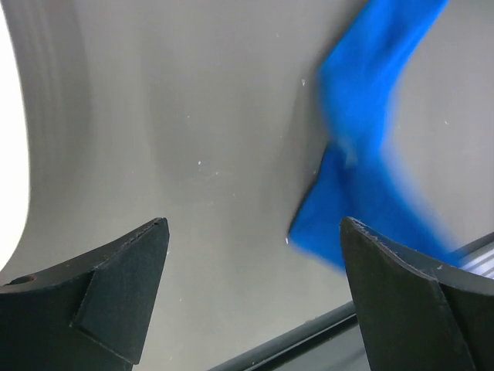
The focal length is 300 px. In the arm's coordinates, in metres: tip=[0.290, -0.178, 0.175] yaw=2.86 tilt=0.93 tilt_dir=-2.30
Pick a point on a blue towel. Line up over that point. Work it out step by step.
Blue towel: at (362, 140)
Spot straight below the gripper: (170, 197)
Gap right in the image ≈ 0.250 m
Gap up in the image ≈ 0.063 m
Image right, in the arm's axes = (cos(yaw), sin(yaw)) = (cos(2.86), sin(2.86)) = (-0.961, 0.278)
Image up, in the arm's axes = (-sin(yaw), cos(yaw)) = (-0.278, -0.961)
Move = gap right × image right + gap up × image up = 0.250 × (-0.961, 0.278) + 0.063 × (-0.278, -0.961) = (-0.258, 0.009) m
New position = tip + move = (0.290, -0.178) + (-0.258, 0.009) = (0.032, -0.169) m
Distance to move = √((-0.258)² + 0.009²) = 0.258 m
Lined up before the move (within 0.02 m)? 0.258 ≥ 0.02, so no
